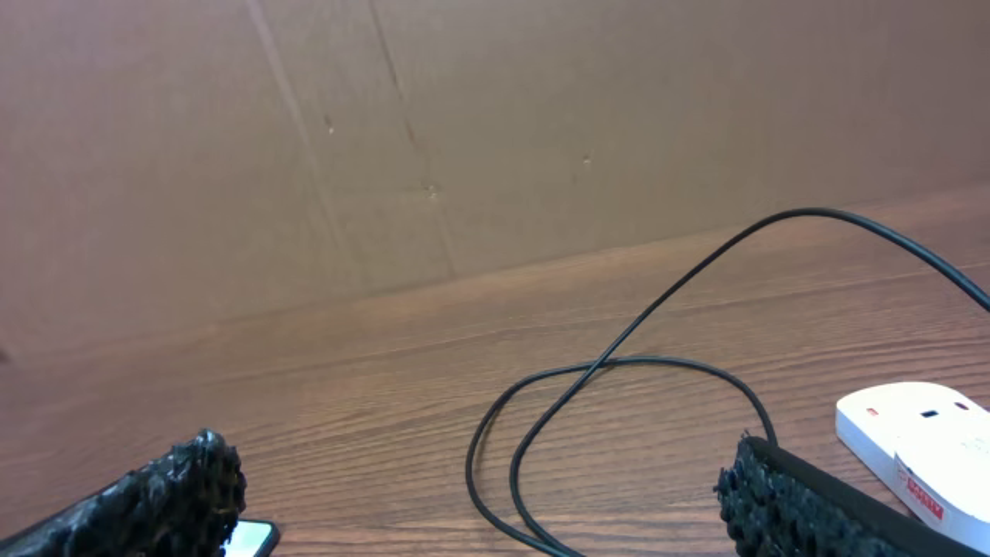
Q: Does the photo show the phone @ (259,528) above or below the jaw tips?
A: below
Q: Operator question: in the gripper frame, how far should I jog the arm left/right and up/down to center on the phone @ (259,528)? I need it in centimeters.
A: 15.9 centimetres to the left; 22.6 centimetres down
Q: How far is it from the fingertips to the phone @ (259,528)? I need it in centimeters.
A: 32.2 centimetres
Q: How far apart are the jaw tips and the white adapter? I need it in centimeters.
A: 28.1 centimetres
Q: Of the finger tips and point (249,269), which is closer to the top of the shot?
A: point (249,269)
